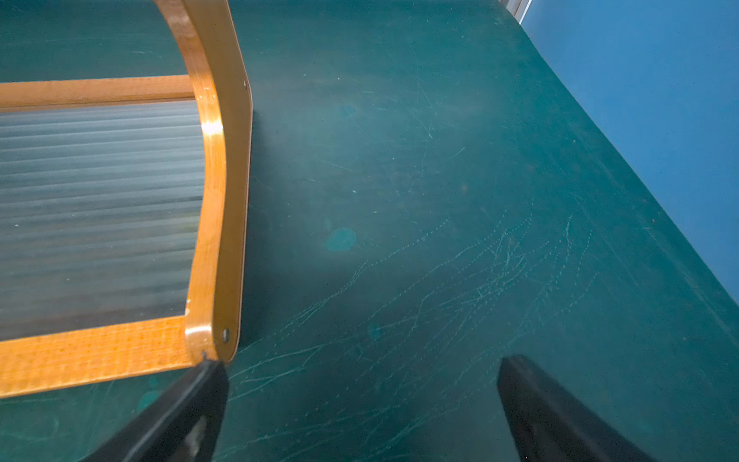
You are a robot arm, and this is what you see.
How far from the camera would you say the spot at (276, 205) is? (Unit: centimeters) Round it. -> The camera is 19 centimeters from the spot at (276, 205).
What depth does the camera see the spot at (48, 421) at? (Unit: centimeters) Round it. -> It's about 12 centimeters away.
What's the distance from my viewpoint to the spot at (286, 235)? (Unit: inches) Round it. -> 7 inches.
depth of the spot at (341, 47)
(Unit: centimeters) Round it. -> It's 30 centimeters away.
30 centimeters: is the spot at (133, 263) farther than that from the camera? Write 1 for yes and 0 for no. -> 0
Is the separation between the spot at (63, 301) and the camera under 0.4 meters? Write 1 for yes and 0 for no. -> 1
